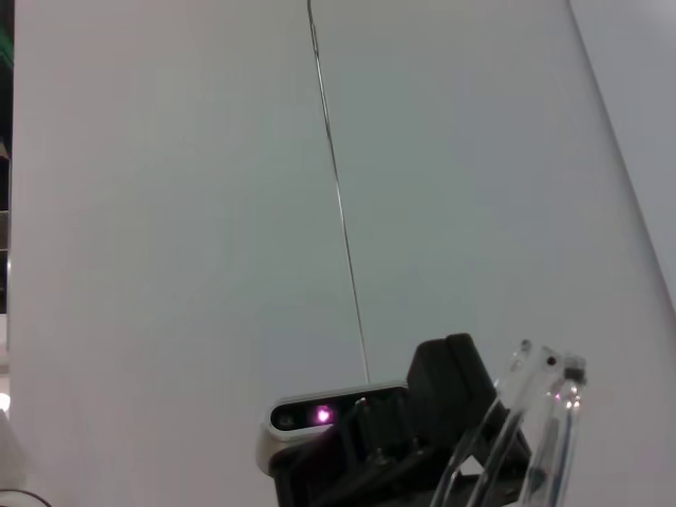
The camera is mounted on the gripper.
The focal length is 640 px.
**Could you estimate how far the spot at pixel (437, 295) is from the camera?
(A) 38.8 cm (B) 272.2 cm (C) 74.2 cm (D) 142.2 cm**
(C)

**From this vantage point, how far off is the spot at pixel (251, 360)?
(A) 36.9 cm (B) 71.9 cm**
(B)

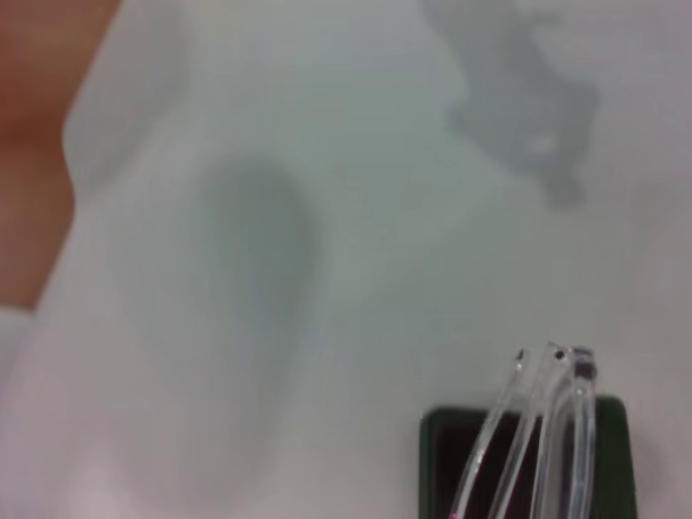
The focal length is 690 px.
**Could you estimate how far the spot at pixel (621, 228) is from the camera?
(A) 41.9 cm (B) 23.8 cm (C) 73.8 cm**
(A)

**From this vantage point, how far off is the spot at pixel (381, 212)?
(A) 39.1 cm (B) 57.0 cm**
(A)

